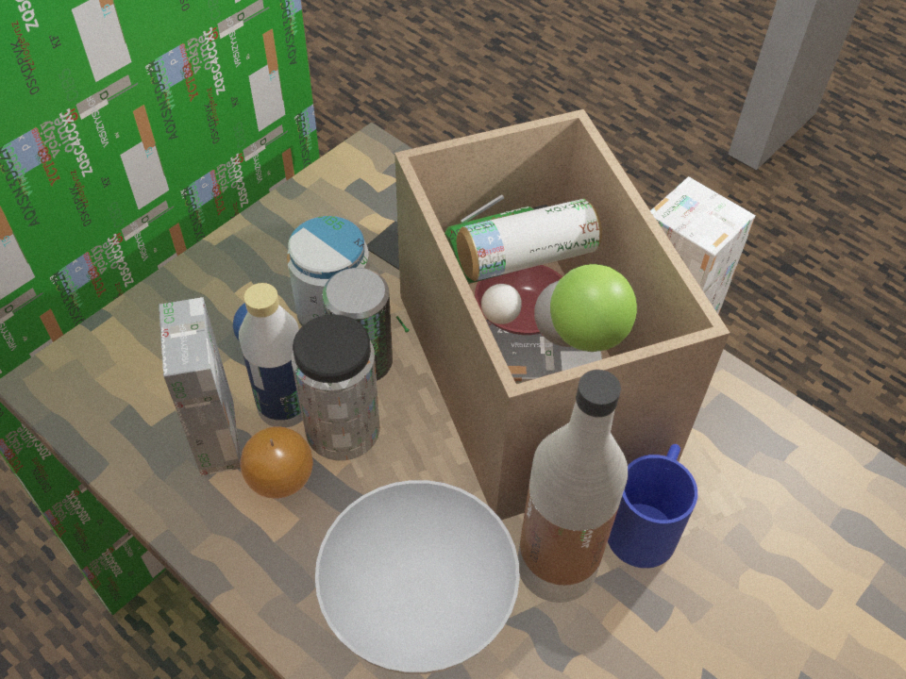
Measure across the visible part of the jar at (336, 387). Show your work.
Actual span: about 7.2 cm
Opposite edges: (297, 390), (376, 384)
Apparent span = sqrt((376 - 297)^2 + (390 - 384)^2) = 79 px
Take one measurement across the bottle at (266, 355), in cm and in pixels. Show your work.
Actual span: about 4.4 cm
Opposite edges: (243, 356), (290, 354)
Apparent span = sqrt((290 - 243)^2 + (356 - 354)^2) = 47 px
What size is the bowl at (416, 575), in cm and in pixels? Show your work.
Actual span: about 17.6 cm
Opposite edges: (347, 646), (487, 505)
Apparent span = sqrt((487 - 347)^2 + (646 - 505)^2) = 199 px
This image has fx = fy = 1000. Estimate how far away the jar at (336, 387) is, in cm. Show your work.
Depth = focal length * actual span / apparent span = 1000 * 7.2 / 79 = 91.1 cm
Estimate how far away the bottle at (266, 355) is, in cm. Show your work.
Depth = focal length * actual span / apparent span = 1000 * 4.4 / 47 = 93.6 cm
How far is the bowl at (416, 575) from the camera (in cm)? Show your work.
Depth = focal length * actual span / apparent span = 1000 * 17.6 / 199 = 88.4 cm
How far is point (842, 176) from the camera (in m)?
2.500
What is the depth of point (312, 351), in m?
0.904
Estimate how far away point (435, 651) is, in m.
0.884
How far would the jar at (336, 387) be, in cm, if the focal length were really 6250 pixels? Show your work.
Depth = focal length * actual span / apparent span = 6250 * 7.2 / 79 = 569.6 cm
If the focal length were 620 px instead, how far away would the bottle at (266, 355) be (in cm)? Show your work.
Depth = focal length * actual span / apparent span = 620 * 4.4 / 47 = 58.0 cm
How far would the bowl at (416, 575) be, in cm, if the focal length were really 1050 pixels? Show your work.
Depth = focal length * actual span / apparent span = 1050 * 17.6 / 199 = 92.9 cm
